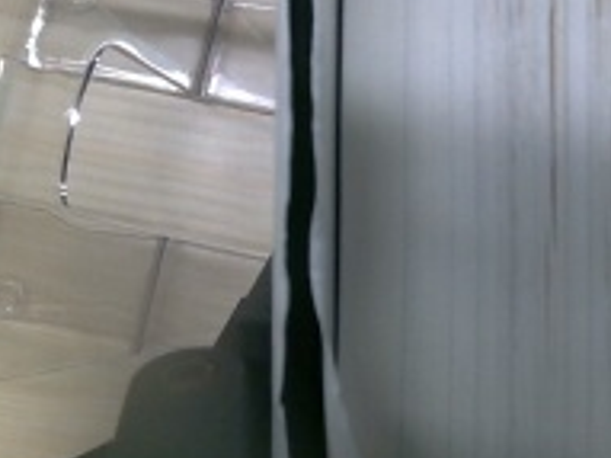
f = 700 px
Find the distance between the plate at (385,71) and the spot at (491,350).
I can't spot any plate.
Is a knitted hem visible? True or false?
false
